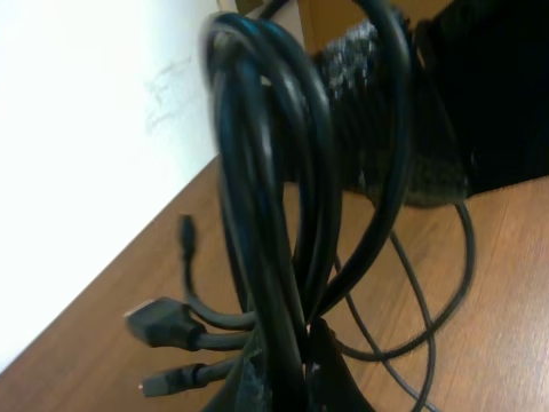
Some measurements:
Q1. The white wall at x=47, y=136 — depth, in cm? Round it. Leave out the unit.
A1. 47

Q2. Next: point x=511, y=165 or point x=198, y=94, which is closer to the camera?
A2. point x=511, y=165

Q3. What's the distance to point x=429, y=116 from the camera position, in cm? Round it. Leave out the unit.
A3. 11

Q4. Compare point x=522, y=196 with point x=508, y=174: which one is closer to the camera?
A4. point x=508, y=174

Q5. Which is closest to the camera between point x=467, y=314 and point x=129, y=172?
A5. point x=467, y=314

